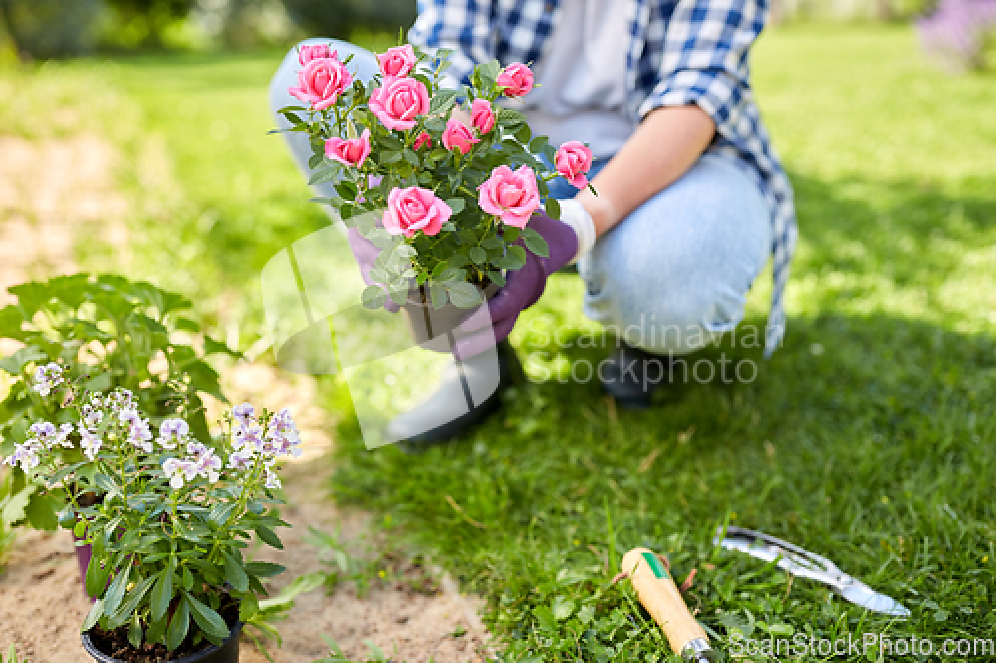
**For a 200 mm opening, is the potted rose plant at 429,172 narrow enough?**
No

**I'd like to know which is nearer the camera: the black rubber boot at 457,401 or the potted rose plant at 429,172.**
The potted rose plant

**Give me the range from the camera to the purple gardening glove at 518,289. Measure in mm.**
1068 mm

